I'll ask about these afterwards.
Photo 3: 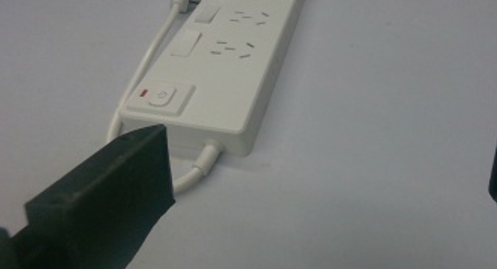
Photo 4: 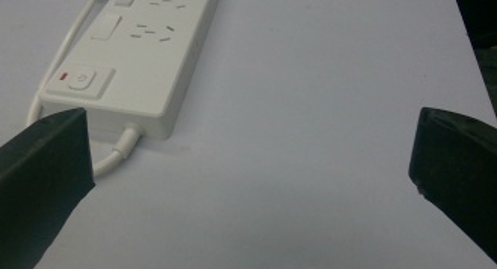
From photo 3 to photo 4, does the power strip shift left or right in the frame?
Left
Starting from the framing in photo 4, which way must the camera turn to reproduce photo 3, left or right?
Left
